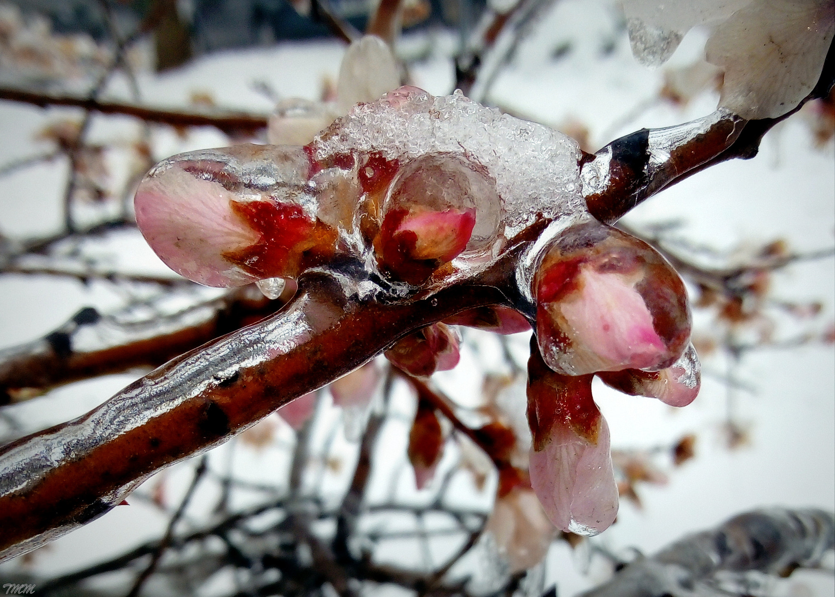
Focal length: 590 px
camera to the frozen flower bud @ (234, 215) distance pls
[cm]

4.4 cm

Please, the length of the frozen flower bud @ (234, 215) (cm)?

1.5 cm

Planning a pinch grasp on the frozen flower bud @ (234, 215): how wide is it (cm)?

1.1 cm

